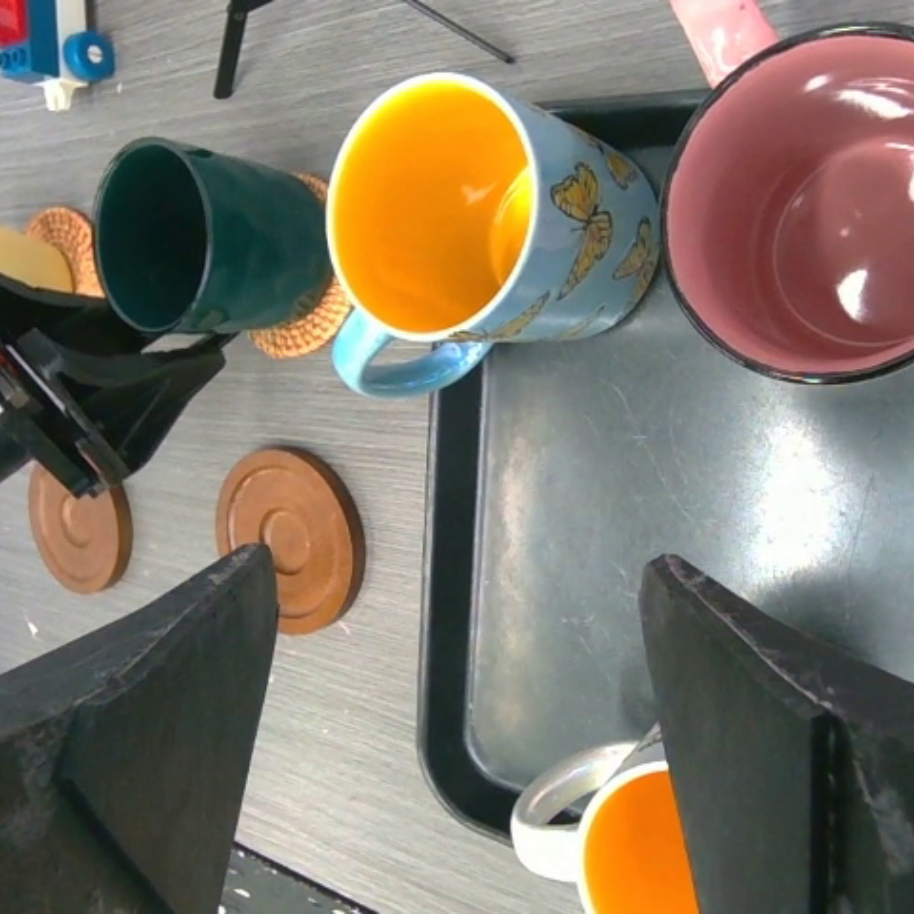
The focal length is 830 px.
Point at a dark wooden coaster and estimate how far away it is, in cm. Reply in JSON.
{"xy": [284, 509], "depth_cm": 47.8}
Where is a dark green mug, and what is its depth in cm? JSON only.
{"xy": [212, 219], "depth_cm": 36.1}
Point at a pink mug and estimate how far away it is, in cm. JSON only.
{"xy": [850, 176], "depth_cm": 29.8}
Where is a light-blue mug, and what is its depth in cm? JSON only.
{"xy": [492, 210], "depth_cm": 33.1}
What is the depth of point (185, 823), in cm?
10.3
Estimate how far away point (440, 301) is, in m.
0.306
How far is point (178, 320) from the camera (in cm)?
37.5
